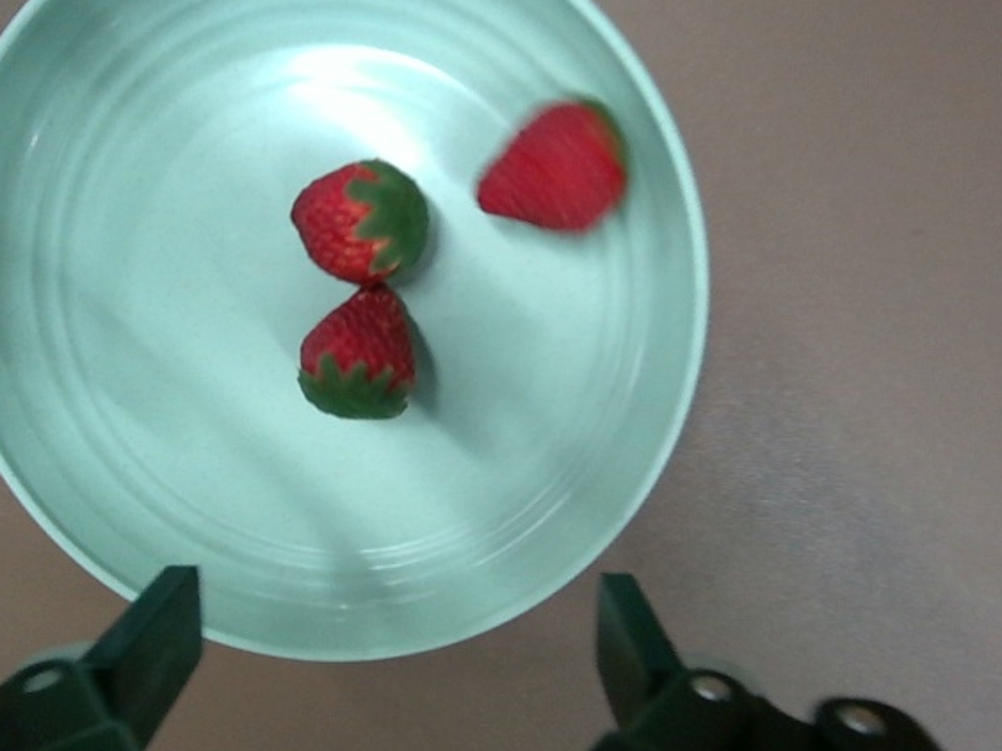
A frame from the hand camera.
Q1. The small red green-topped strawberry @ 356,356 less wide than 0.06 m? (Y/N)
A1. Y.

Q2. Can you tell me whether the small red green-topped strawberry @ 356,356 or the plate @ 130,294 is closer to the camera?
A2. The nearer one is the small red green-topped strawberry.

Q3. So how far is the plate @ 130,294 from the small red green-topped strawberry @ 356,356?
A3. Estimated: 7.7 cm.

